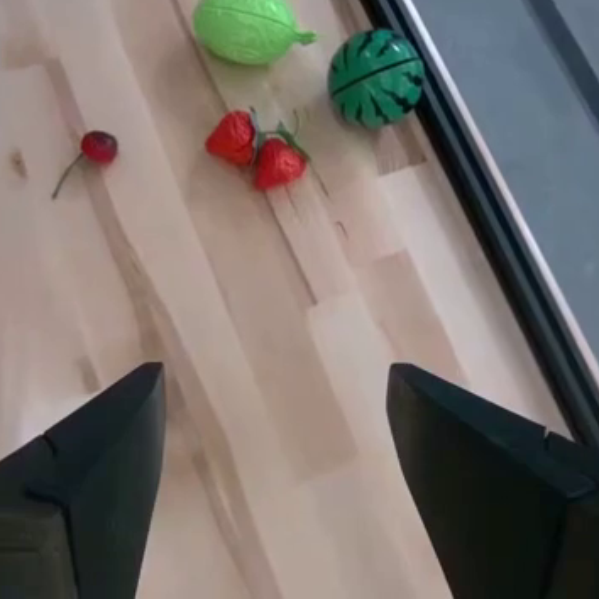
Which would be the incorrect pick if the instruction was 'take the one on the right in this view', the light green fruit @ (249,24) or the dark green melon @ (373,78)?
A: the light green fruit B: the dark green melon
A
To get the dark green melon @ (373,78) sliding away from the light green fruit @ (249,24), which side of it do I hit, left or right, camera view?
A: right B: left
B
